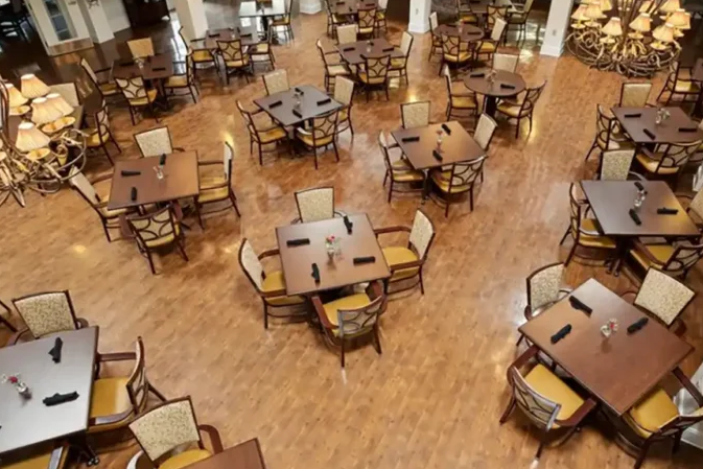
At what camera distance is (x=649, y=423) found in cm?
440

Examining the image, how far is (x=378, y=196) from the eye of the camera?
776cm

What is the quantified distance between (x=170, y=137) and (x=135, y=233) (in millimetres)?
2892

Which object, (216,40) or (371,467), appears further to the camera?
(216,40)

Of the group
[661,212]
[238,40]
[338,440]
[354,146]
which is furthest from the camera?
[238,40]

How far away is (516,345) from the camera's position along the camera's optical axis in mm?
5551

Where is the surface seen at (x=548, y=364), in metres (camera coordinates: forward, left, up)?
(4.92, -2.00, -1.31)

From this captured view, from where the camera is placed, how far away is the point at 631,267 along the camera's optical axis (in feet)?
20.6

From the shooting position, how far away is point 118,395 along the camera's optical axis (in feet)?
15.9

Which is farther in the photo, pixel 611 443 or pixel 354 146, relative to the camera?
pixel 354 146

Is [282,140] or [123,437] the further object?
[282,140]

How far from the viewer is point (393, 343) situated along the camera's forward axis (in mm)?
5715

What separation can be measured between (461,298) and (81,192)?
5.11 metres

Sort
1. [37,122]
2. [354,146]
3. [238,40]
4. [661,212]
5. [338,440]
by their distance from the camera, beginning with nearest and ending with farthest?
[37,122] < [338,440] < [661,212] < [354,146] < [238,40]

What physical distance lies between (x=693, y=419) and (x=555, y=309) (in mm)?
1435

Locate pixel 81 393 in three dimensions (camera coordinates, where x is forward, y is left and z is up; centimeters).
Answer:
(440, 229, -136)

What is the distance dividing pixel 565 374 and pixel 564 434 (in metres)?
0.56

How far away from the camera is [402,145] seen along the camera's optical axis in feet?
24.3

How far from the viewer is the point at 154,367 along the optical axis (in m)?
5.57

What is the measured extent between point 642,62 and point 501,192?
2.62m

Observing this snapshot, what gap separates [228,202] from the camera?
25.4 feet

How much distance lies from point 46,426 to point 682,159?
335 inches

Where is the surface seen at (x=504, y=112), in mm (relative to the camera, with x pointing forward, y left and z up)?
(8975, -2829, 2257)
